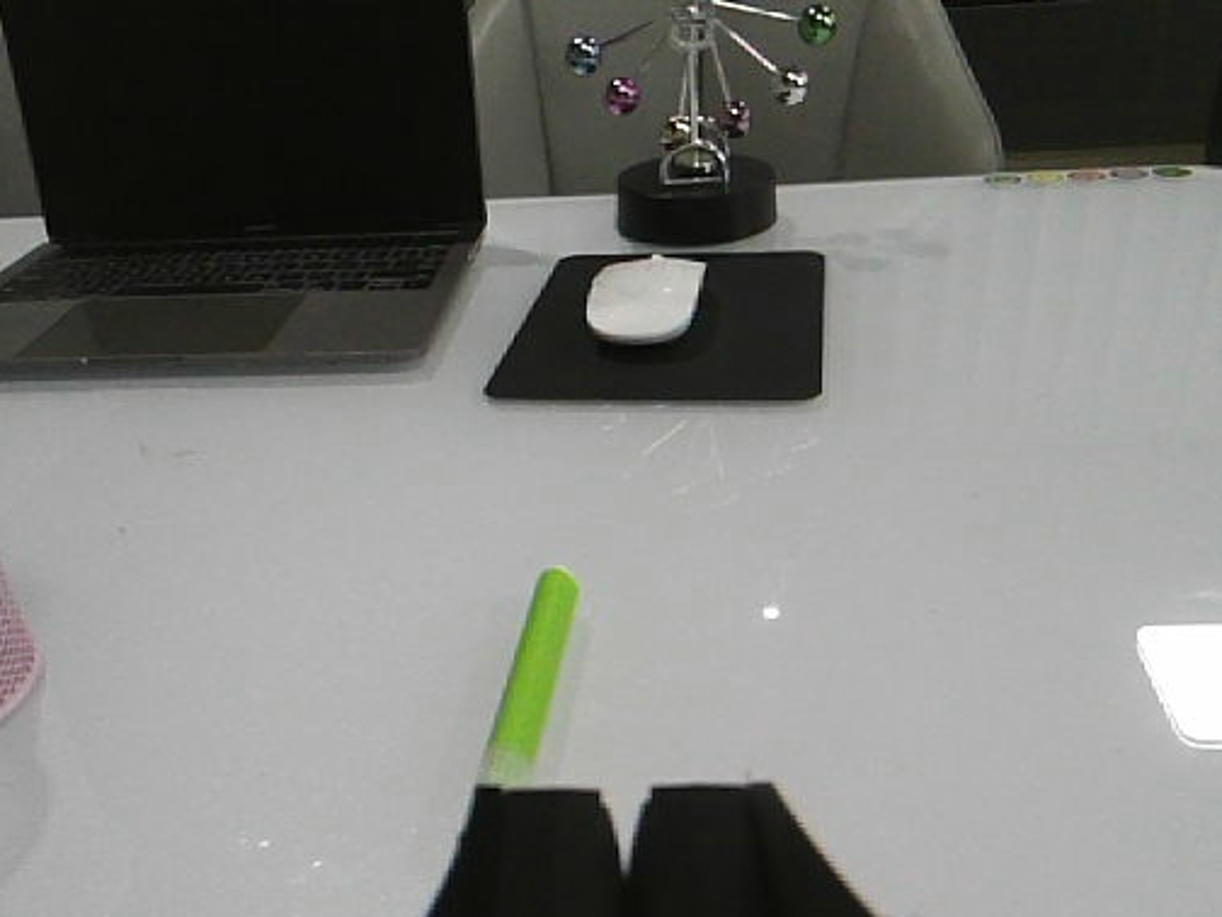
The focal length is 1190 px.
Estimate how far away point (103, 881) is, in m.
0.331
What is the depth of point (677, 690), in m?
0.383
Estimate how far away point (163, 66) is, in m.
0.764
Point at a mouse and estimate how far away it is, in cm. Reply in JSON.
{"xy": [643, 302], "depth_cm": 62.0}
